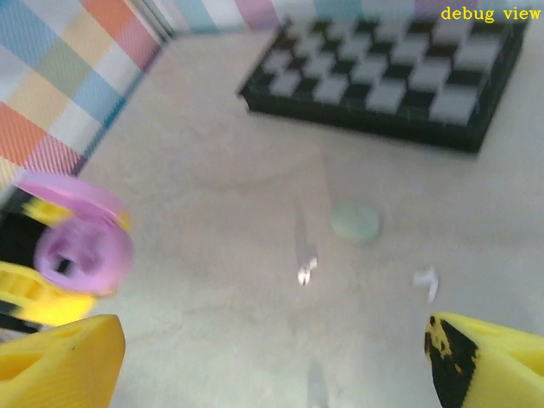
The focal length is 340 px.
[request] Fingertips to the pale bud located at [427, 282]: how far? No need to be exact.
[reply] 301 millimeters.
